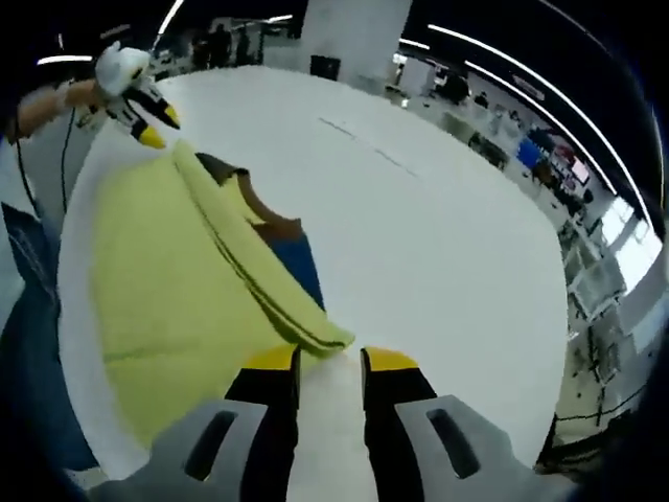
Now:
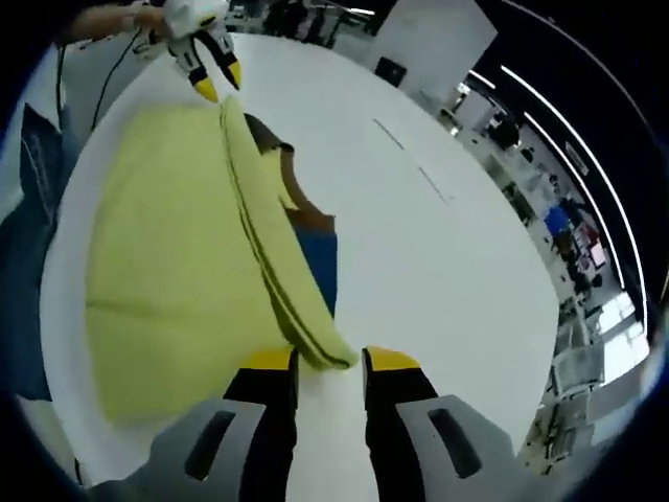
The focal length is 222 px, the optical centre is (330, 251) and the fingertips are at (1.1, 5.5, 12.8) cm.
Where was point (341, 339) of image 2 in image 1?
[334, 326]
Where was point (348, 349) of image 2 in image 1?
[343, 332]
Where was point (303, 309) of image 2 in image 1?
[292, 308]
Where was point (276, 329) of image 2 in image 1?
[273, 333]
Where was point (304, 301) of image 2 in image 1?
[291, 301]
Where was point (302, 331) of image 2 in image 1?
[296, 327]
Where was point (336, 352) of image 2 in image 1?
[331, 338]
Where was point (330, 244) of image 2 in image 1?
[302, 244]
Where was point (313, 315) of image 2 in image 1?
[302, 311]
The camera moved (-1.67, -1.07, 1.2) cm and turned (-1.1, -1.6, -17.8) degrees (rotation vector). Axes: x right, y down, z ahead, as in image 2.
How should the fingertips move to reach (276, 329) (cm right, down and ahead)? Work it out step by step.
Same point in image 1: (273, 333)
Lens distortion: small
Corrected for the turn = (273, 333) rotated by (1.1, 1.6, 17.8) degrees = (258, 308)
Disparity in y = 308 - 329 = -21 px
Pixels from centre = 308 - 251 = 57 px
Depth = (focal length * move down - pixels from centre * move ahead) / disparity = (222 * (-1.07) - 57 * 1.2) / (-21) = (-237.54 - 68.4) / (-21) = -305.94 / (-21) = 14.6 cm
Right of the camera ≈ -3.8 cm
Down from the camera ≈ 5.5 cm
From the fingertips = (right, down, depth) - fingertips = (-3.8, 5.5, 14.6) - (1.1, 5.5, 12.8) = (-4.9, 0.0, 1.8) cm
Between the fingers? no
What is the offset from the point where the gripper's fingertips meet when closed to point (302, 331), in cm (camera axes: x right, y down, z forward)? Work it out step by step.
Same point in image 1: (296, 327)
Lens distortion: small
Corrected for the turn = (296, 327) rotated by (1.1, 1.6, 17.8) degrees = (282, 309)
Disparity in y = 309 - 331 = -22 px
Pixels from centre = 309 - 251 = 58 px
Depth = (focal length * move down - pixels from centre * move ahead) / disparity = (222 * (-1.07) - 58 * 1.2) / (-22) = (-237.54 - 69.6) / (-22) = -307.14 / (-22) = 14.0 cm
Right of the camera ≈ -1.8 cm
Down from the camera ≈ 5.3 cm
From the fingertips = (right, down, depth) - fingertips = (-1.8, 5.3, 14.0) - (1.1, 5.5, 12.8) = (-2.9, -0.2, 1.2) cm
Between the fingers? maybe
